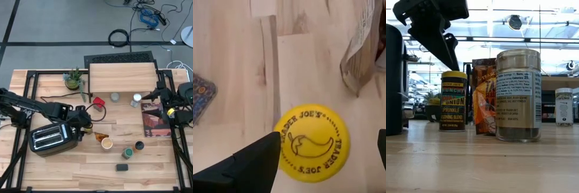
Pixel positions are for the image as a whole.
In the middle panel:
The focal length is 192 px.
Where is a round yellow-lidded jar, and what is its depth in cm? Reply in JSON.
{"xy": [311, 142], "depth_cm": 11.2}
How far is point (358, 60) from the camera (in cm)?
15.3
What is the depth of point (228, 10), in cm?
25.3
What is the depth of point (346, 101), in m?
0.226
